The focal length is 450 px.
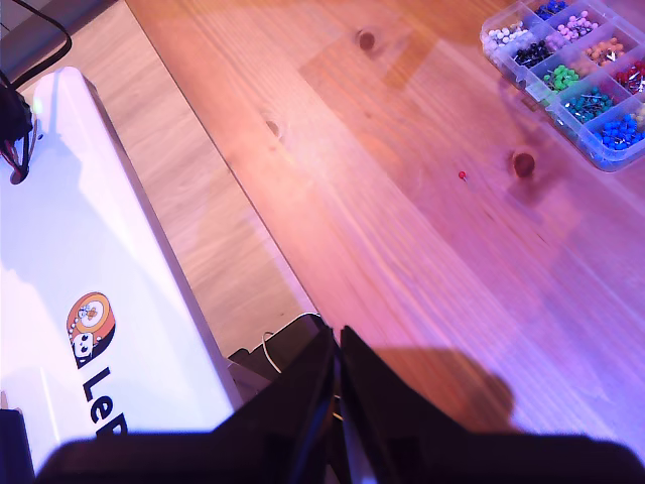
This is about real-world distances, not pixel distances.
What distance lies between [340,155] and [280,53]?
12.0cm

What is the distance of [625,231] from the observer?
0.240 m

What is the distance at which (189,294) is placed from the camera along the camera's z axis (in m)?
0.320

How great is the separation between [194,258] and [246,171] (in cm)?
108.9

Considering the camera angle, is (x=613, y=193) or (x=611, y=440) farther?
(x=613, y=193)

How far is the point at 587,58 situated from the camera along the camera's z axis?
0.268 m

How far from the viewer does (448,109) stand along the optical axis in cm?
30.3

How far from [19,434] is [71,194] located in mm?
189

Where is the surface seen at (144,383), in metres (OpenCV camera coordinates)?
(-0.119, 0.089, 0.294)

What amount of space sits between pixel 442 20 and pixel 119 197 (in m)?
0.283

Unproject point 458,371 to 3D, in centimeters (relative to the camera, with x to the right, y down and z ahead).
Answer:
(6.7, 6.7, 24.0)

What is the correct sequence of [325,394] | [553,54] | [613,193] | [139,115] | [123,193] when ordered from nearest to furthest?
[325,394]
[613,193]
[553,54]
[123,193]
[139,115]

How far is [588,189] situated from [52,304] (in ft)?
1.216

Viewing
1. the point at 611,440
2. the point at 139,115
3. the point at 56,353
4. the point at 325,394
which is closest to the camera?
the point at 325,394

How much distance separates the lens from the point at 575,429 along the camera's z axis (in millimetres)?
214

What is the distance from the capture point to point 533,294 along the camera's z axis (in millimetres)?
242

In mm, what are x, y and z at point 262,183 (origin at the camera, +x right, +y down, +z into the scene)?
(-48, -44, 329)

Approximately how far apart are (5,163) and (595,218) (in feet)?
1.604

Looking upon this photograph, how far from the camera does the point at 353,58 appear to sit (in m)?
0.347

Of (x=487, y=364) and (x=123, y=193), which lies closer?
(x=487, y=364)

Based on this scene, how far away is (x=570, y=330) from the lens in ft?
0.757

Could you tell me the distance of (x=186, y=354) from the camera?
0.294 metres
